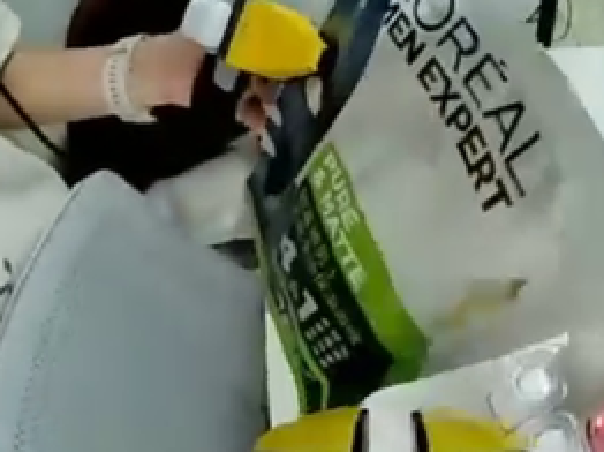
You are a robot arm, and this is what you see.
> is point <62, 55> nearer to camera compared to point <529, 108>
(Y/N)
N.
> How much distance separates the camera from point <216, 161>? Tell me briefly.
The distance from the camera to point <216, 161> is 70 centimetres.
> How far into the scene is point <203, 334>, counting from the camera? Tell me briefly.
The distance between the lens and point <203, 334> is 32 centimetres.
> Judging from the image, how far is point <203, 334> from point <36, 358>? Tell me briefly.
The estimated distance from point <36, 358> to point <203, 334> is 14 centimetres.
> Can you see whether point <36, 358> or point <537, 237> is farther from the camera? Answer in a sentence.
Between point <36, 358> and point <537, 237>, the one lying at greater depth is point <36, 358>.
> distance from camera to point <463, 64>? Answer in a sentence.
From the look of it, point <463, 64> is 8 centimetres from the camera.
